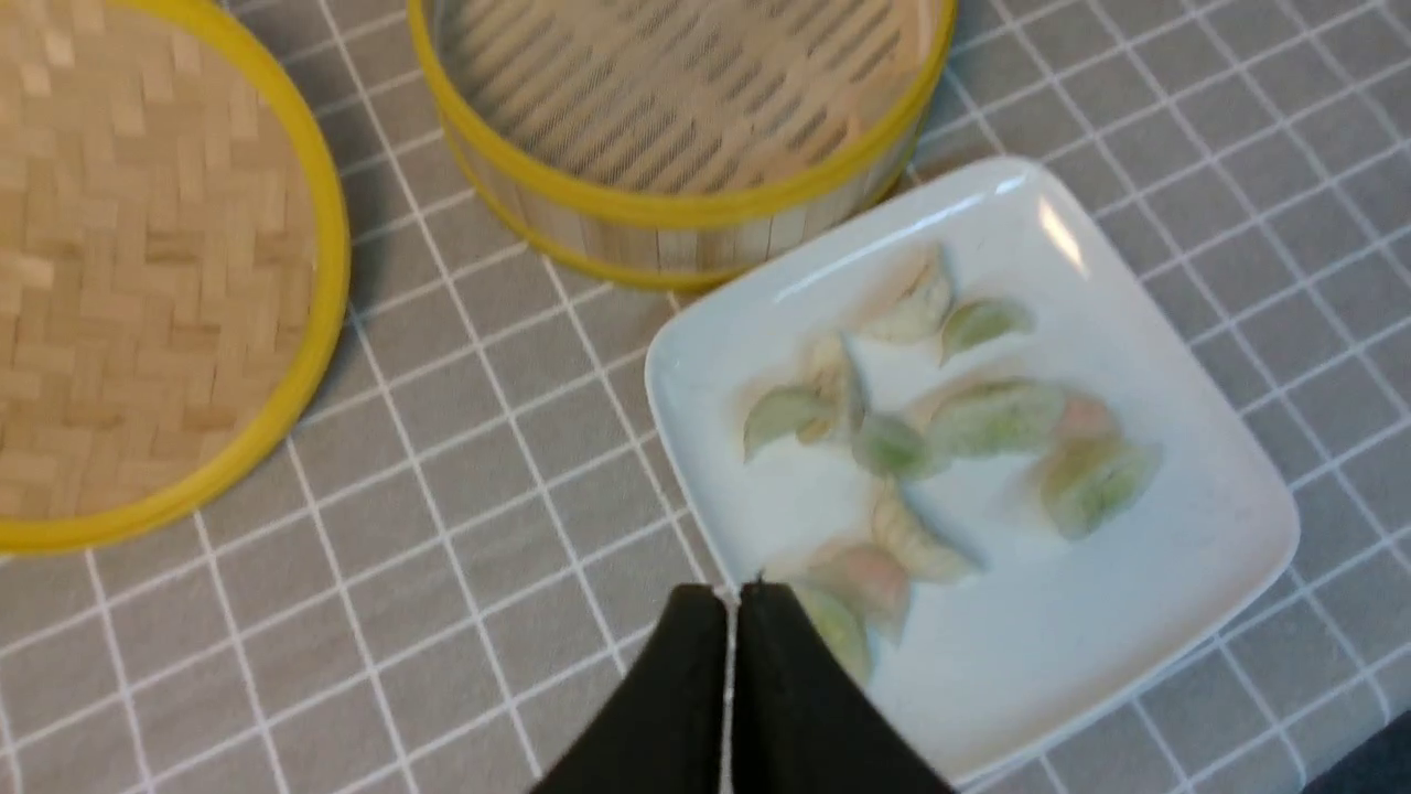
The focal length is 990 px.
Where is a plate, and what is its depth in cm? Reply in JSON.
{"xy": [1036, 641], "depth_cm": 42.1}
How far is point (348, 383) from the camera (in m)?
0.470
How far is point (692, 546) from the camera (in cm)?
44.5
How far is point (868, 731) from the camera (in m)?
0.083
